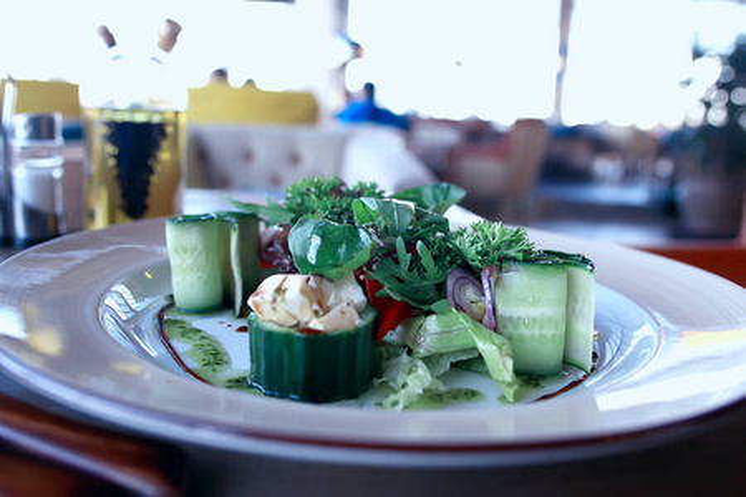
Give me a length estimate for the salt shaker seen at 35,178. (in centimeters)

~7.5 cm

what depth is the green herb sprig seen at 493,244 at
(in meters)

~0.344 m

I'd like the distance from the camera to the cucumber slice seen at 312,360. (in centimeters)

~31.0 cm

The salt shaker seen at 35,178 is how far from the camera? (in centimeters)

~49.0 cm

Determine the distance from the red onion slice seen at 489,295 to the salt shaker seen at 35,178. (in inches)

~11.4 in

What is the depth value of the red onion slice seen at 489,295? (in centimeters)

~34.5 cm

